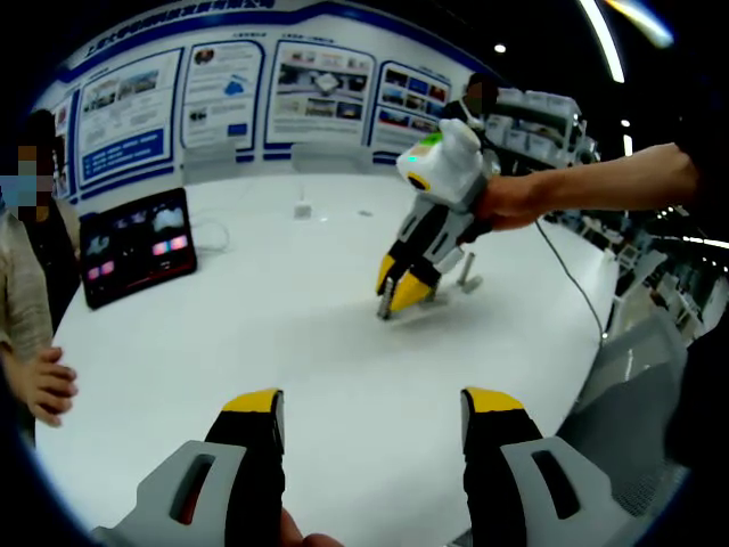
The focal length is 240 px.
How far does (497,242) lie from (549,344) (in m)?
0.400

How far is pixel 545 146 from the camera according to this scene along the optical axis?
1.715 meters

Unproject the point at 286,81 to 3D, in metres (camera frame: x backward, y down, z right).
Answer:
(-1.443, -1.672, -0.690)

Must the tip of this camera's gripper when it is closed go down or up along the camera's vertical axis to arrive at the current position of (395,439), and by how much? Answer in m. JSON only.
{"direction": "down", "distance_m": 0.074}

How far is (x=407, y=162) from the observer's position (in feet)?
0.662

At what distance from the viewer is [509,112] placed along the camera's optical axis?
6.494 feet

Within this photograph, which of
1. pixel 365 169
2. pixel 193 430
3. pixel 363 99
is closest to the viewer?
pixel 193 430

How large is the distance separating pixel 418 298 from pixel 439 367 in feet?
0.259

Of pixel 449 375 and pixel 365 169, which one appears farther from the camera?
pixel 365 169

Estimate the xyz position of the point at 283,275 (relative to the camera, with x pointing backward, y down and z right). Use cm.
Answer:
(-33.9, -0.6, -12.5)

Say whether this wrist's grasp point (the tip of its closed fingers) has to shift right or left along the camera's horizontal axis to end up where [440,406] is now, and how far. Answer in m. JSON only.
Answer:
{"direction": "right", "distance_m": 0.065}

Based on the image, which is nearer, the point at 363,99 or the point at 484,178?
the point at 484,178

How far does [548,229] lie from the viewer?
100.9 cm

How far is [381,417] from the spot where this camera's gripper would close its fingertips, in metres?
0.093

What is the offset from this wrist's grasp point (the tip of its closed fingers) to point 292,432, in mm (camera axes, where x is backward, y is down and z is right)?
(-45, 65, -65)

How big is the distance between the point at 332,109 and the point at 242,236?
199.9 centimetres

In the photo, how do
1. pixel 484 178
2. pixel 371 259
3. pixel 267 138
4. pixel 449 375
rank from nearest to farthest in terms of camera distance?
pixel 484 178, pixel 449 375, pixel 371 259, pixel 267 138

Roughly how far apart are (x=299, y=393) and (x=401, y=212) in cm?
58.9

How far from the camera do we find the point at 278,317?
26.8cm

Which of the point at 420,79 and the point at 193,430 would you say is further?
the point at 420,79

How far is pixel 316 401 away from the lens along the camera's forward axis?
189mm

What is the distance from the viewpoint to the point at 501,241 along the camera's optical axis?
634 mm

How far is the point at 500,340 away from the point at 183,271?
47.3cm

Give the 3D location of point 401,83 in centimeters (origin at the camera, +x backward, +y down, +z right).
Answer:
(-185.7, -200.0, 34.1)

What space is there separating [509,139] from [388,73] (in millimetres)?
1513

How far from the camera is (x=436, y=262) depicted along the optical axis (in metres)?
0.229

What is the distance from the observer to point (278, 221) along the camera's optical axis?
1.656ft
